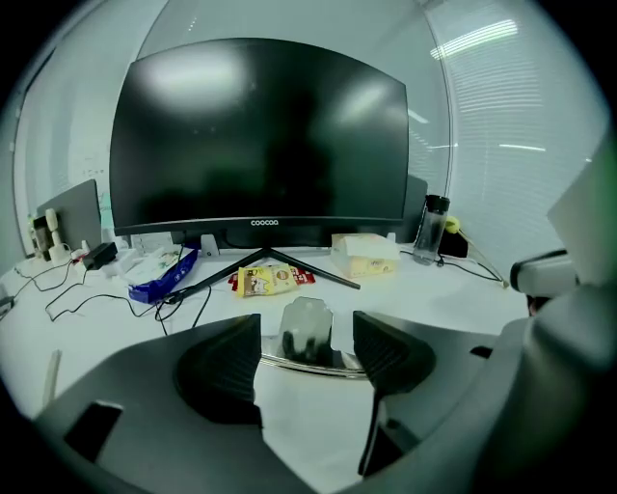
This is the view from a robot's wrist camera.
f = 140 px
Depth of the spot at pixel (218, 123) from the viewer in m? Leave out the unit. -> 0.157
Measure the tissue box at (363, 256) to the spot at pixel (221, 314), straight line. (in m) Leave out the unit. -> 0.257
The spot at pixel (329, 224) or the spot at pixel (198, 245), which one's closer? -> spot at pixel (329, 224)
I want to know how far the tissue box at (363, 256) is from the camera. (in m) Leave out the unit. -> 0.267
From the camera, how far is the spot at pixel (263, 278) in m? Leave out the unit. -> 0.244
